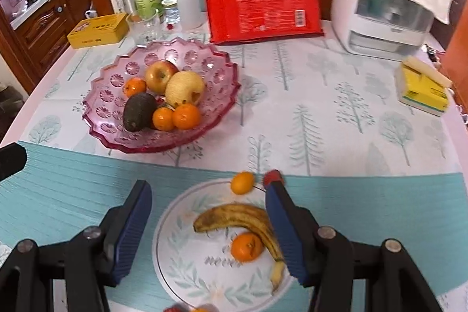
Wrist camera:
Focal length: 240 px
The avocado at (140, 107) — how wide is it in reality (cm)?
5.0 centimeters
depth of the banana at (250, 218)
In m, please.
0.289 meters
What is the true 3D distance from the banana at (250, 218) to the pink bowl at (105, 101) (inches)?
12.8 inches
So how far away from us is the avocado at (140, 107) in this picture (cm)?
39.1 centimeters
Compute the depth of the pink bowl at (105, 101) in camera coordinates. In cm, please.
42.4 centimeters
